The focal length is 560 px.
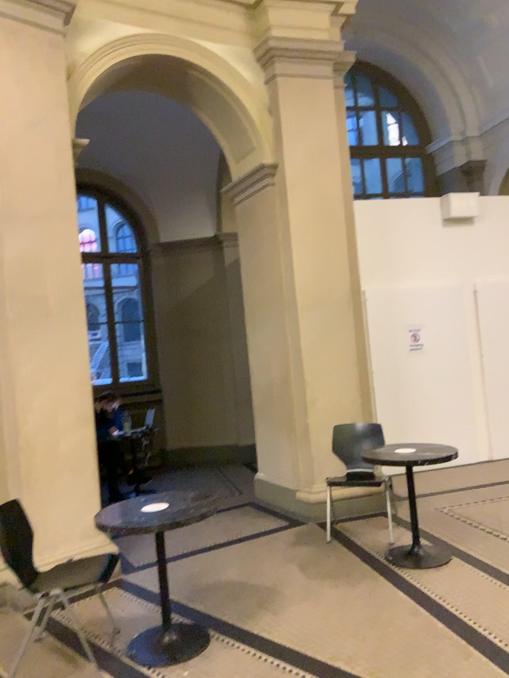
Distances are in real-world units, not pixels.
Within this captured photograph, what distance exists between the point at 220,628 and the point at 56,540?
1.41 meters

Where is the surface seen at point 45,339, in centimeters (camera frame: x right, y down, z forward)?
(-143, 5, 388)

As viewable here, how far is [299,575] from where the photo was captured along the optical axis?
3.60 meters

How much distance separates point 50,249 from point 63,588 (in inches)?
89.2

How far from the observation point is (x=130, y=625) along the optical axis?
10.3ft

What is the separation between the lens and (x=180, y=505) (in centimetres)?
287

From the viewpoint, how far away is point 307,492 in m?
4.78

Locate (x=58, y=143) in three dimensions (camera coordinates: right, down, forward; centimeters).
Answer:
(-140, -135, 404)

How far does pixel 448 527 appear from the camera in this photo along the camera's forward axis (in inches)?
167

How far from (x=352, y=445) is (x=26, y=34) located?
3.86 m

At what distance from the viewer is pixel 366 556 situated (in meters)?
3.81

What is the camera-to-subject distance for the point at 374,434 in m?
4.57

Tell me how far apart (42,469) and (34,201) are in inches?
72.2

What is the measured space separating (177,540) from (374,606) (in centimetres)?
184

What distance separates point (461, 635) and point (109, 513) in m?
1.83

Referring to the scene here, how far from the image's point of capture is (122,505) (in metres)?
2.91

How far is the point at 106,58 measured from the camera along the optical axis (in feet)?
14.3

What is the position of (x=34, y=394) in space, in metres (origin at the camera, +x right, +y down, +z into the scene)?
(-1.49, 0.43, 3.83)
